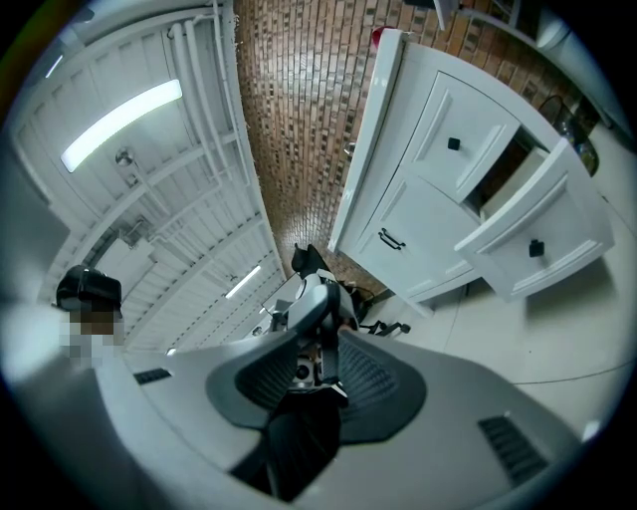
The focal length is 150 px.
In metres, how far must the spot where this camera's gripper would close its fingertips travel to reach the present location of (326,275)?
1.01

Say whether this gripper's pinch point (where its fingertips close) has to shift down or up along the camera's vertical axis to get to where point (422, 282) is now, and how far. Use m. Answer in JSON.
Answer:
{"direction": "down", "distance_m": 0.097}

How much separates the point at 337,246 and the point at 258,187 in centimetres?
174.1

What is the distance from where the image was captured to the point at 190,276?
2.04 meters

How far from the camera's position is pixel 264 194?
2075 millimetres

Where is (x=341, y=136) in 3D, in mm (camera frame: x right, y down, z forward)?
(147, -760, 848)

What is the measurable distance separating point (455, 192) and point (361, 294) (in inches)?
76.89

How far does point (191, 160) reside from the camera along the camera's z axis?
3.830 ft

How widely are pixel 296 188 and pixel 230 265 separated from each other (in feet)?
7.70

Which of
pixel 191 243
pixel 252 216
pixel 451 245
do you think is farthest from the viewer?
pixel 252 216

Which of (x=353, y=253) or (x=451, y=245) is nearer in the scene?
(x=451, y=245)

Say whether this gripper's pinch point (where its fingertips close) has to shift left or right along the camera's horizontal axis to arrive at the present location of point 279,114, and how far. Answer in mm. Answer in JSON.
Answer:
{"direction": "left", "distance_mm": 326}

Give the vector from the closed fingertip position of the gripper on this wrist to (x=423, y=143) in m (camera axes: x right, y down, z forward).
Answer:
(0.287, -0.344, 0.199)

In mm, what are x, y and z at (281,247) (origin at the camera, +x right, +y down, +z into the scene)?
(-825, -95, 3167)

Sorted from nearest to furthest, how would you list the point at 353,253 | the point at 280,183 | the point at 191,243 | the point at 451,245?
the point at 451,245, the point at 353,253, the point at 280,183, the point at 191,243

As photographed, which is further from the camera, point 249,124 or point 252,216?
point 252,216

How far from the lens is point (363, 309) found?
2.03 m

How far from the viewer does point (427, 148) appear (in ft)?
1.02

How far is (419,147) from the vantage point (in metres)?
0.32

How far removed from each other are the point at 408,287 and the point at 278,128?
1.58m

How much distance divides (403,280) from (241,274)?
3.58 meters

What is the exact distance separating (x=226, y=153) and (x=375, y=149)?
1.99 metres

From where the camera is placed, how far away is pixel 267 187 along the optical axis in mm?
1887

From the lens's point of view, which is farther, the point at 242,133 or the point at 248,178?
the point at 248,178

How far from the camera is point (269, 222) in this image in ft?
8.76

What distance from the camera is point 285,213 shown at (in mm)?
2052

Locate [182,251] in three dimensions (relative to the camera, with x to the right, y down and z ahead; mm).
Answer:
(-2060, -7, 1804)
